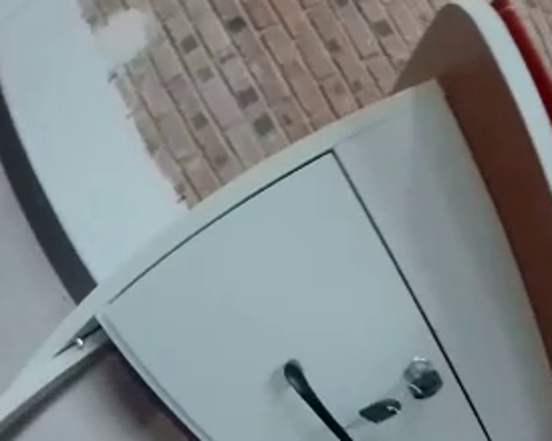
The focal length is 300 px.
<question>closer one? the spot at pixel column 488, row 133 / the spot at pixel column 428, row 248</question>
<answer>spot at pixel column 488, row 133</answer>
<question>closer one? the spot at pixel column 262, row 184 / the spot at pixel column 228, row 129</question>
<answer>spot at pixel column 262, row 184</answer>
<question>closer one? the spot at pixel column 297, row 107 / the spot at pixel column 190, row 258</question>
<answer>spot at pixel column 190, row 258</answer>
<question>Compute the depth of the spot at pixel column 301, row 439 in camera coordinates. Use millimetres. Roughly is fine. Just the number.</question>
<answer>184</answer>
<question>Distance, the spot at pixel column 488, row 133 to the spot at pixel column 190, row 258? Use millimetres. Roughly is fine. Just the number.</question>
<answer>185</answer>
